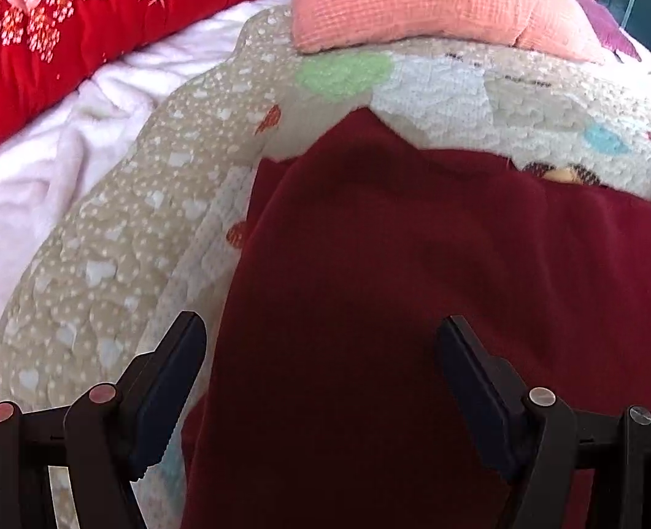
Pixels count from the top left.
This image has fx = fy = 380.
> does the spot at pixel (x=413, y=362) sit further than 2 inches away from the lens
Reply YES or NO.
YES
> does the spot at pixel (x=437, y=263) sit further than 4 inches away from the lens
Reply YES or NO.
YES
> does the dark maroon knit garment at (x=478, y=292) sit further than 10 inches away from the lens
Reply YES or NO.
NO
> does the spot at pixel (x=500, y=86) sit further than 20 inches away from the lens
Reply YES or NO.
NO
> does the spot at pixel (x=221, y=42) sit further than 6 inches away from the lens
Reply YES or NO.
YES
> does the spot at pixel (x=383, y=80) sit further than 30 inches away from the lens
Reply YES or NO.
NO
